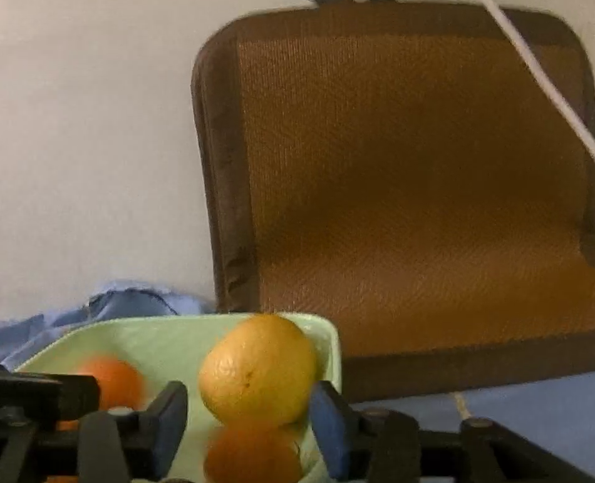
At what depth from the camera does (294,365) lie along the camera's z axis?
0.218m

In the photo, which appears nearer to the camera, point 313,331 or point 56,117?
point 313,331

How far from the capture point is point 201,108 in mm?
349

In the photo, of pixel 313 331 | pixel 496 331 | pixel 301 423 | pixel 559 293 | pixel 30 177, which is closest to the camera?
pixel 301 423

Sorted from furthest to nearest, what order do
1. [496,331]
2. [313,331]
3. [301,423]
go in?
[496,331] > [313,331] > [301,423]

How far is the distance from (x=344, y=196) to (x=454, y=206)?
0.094m

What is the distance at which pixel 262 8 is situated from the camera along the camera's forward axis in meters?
0.352

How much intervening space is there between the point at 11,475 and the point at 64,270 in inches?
15.10

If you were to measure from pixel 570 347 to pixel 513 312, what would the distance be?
61 millimetres

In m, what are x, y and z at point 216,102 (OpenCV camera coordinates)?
(-0.061, -0.108, 0.346)

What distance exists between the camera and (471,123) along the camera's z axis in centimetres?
35.7

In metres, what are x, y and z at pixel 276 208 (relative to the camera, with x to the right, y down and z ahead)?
(-0.016, -0.027, 0.370)

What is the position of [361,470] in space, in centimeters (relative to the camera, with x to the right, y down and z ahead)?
(1.4, 4.6, 8.6)

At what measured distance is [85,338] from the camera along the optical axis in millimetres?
273

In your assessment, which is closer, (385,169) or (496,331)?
(496,331)

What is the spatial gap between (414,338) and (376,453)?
25.6 centimetres

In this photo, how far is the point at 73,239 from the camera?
393mm

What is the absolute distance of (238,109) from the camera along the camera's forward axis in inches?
13.67

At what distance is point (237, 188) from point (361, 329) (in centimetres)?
14.5

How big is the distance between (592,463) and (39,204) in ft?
1.509

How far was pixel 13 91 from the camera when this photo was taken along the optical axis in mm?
357

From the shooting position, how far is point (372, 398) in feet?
0.887

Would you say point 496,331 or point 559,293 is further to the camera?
point 559,293
